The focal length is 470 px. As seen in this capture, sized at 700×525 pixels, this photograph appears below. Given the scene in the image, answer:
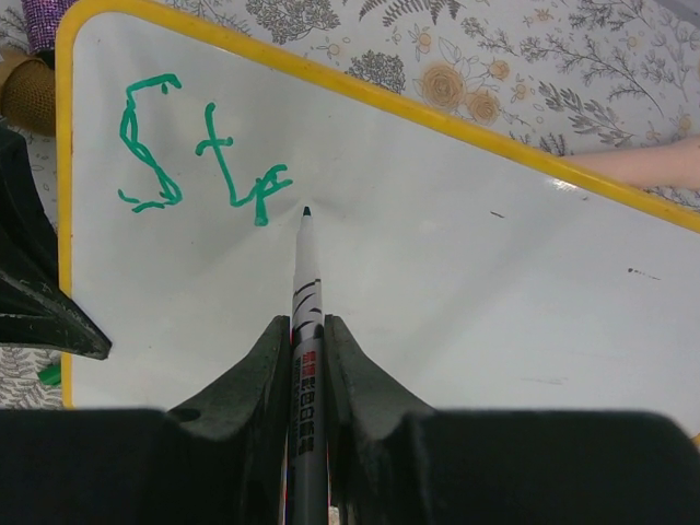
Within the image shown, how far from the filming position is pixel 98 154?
18.3cm

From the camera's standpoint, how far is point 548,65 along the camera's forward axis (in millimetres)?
442

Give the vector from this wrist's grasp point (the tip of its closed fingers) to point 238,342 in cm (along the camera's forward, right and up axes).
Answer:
(10.1, -4.6, -2.3)

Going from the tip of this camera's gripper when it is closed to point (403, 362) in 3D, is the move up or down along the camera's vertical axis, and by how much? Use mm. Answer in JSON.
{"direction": "down", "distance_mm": 33}

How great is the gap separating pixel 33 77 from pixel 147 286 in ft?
0.588

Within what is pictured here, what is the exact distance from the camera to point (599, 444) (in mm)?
34

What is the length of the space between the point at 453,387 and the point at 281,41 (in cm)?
29.3

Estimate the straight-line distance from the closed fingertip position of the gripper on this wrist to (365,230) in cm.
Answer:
6.7

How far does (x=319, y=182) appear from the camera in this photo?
190 millimetres

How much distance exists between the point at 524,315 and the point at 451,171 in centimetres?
8.5

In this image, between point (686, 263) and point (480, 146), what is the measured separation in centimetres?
10.4

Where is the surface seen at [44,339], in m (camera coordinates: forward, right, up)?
(0.240, -0.165, -0.042)

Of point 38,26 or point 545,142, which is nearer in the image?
point 38,26

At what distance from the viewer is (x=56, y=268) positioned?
0.754 ft

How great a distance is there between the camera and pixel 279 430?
87 millimetres

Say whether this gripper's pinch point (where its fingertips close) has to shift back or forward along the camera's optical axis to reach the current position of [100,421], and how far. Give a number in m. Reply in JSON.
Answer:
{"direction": "back", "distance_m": 0.116}

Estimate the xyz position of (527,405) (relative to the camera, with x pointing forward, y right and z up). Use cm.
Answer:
(26.9, 9.8, -7.9)

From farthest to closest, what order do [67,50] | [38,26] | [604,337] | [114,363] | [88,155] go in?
[38,26], [114,363], [604,337], [88,155], [67,50]

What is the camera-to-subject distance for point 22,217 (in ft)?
0.714

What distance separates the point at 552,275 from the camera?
0.213 meters

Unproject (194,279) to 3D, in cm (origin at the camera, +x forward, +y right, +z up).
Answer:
(22.2, -7.5, -0.8)

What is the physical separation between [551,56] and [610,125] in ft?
0.279

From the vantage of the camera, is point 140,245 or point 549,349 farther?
point 549,349

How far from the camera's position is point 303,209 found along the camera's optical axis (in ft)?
0.647

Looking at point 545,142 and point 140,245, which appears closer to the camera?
point 140,245

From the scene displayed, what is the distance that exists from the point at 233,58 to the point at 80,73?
57 millimetres

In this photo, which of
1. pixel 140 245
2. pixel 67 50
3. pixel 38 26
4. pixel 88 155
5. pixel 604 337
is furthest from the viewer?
pixel 38 26
